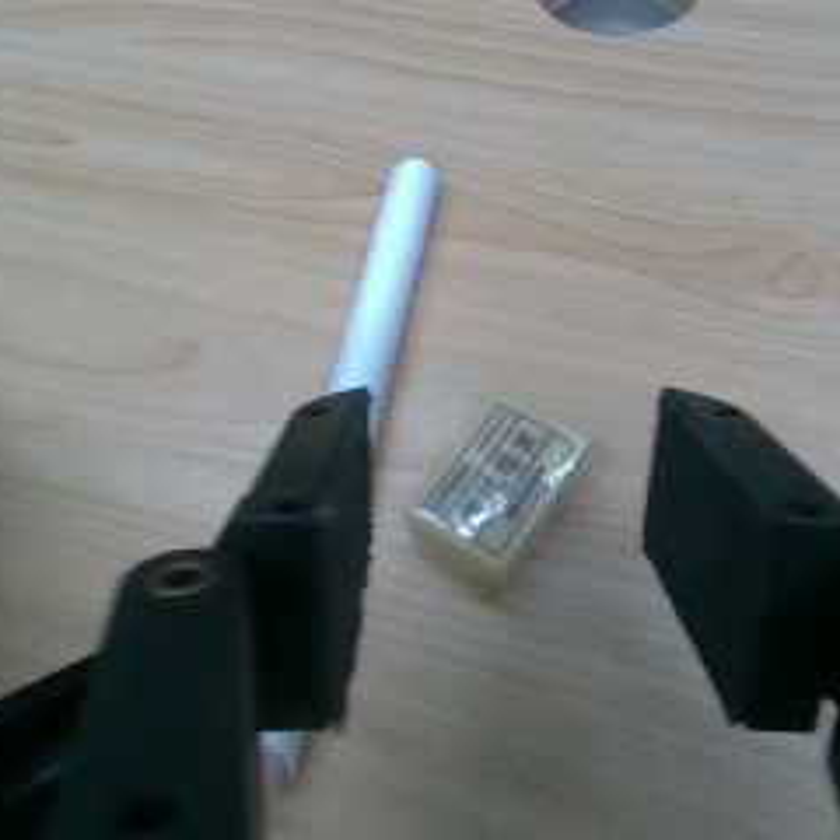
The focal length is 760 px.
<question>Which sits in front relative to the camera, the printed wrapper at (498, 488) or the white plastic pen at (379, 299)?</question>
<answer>That would be the printed wrapper.</answer>
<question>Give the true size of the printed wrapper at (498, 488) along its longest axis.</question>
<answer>33 mm end to end.</answer>
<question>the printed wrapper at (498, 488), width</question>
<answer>22 mm wide.</answer>
